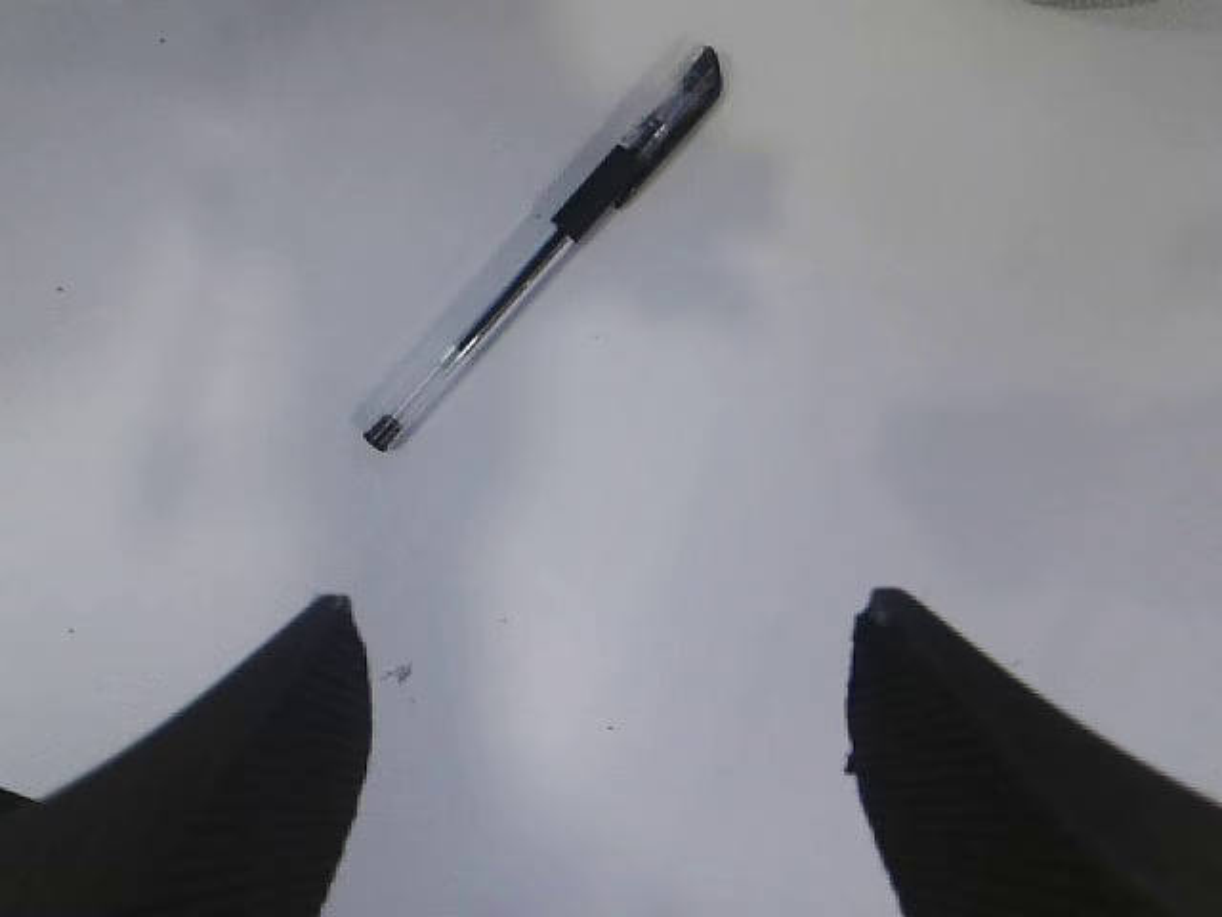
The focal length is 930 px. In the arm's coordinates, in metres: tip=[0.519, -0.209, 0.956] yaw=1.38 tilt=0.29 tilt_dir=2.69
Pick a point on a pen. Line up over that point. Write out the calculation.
Pen: at (659, 132)
Going straight down, the gripper lands at: (554, 427)
Offset right in the image ≈ 0.031 m
Offset up in the image ≈ 0.085 m
Image right, in the arm's axes = (cos(yaw), sin(yaw)) = (cos(1.38), sin(1.38)) = (0.190, 0.982)
Image up, in the arm's axes = (-sin(yaw), cos(yaw)) = (-0.982, 0.190)
Move = offset right × image right + offset up × image up = 0.031 × (0.190, 0.982) + 0.085 × (-0.982, 0.190) = (-0.078, 0.047) m
Goal = tip + move = (0.519, -0.209) + (-0.078, 0.047) = (0.441, -0.162) m
Length of the move = √((-0.078)² + 0.047²) = 0.091 m
Lined up already (within 0.02 m)? 0.091 ≥ 0.02, so no
